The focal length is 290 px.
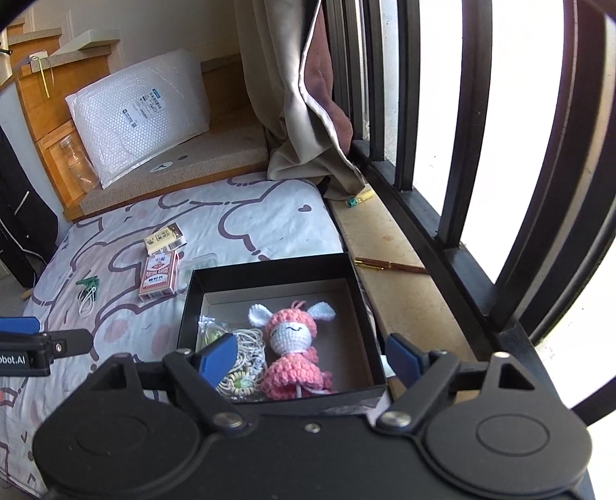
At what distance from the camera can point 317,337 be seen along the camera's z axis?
325 millimetres

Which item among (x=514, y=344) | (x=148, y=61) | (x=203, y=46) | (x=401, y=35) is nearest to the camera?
(x=514, y=344)

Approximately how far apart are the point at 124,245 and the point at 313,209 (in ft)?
1.33

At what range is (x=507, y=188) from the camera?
25.5cm

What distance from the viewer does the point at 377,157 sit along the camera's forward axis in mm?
532

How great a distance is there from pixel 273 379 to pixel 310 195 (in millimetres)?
415

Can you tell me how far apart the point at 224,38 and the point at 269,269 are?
1022 millimetres

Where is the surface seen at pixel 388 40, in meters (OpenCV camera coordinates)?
(0.125, -0.383, 0.362)

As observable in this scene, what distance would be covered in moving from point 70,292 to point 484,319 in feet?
2.27

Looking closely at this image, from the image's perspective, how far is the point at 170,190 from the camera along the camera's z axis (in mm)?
638

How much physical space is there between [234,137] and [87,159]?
1.467 feet

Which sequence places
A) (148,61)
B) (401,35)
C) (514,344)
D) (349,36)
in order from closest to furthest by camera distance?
(514,344)
(401,35)
(349,36)
(148,61)

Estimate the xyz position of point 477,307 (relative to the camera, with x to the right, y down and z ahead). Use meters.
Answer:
(0.181, 0.046, 0.278)

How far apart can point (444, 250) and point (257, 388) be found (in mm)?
279

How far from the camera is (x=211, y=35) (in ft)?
2.53

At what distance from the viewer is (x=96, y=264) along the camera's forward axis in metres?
0.47

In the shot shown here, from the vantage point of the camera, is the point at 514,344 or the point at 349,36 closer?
the point at 514,344

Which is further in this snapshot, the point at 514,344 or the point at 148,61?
the point at 148,61

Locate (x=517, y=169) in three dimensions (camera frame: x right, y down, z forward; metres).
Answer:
(0.211, -0.101, 0.231)

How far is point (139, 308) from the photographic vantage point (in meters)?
0.38

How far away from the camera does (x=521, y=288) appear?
208mm

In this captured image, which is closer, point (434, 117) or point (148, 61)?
point (434, 117)

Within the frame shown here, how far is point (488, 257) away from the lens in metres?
0.32
